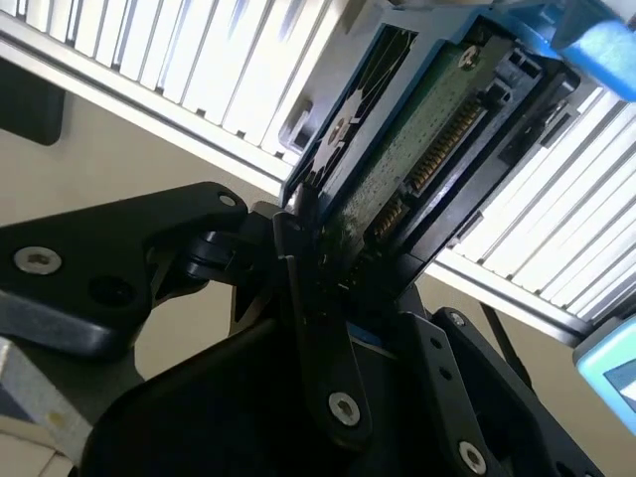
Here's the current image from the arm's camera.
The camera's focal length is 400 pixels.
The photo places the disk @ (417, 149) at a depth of 10.4 cm.
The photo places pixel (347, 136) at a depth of 15.0 cm.
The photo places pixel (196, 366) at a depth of 7.0 cm.
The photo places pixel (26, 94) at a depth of 112.3 cm.
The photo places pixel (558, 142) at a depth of 35.0 cm.
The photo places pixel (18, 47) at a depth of 35.3 cm.
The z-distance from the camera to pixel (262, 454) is 6.2 cm.
